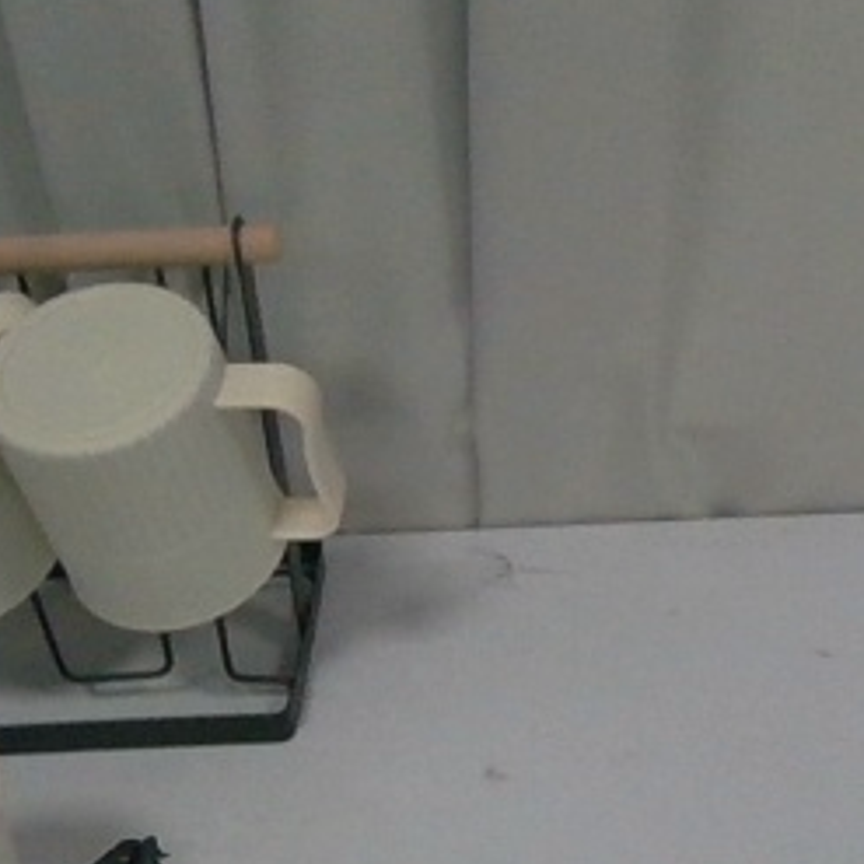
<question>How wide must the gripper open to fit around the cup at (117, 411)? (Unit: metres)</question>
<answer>0.09 m</answer>
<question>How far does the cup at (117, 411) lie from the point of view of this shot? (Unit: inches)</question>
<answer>17 in</answer>
